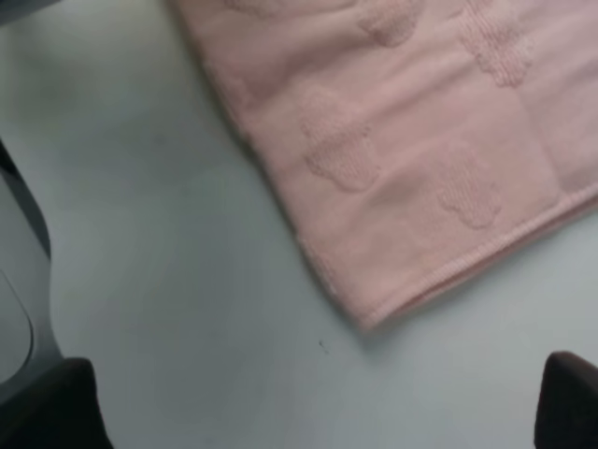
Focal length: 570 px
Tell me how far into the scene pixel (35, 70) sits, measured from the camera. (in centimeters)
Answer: 25.4
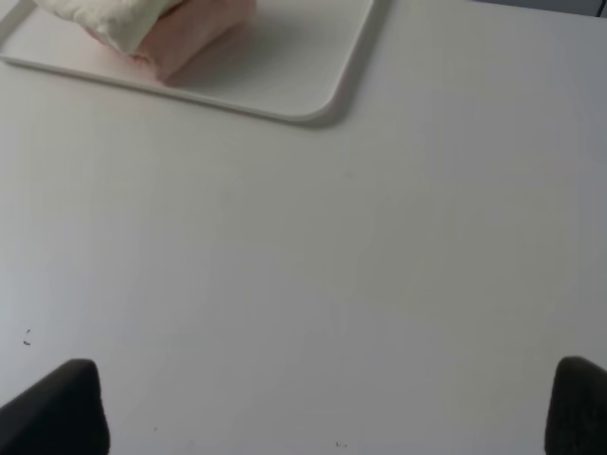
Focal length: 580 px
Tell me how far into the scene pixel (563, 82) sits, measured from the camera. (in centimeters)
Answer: 53.9
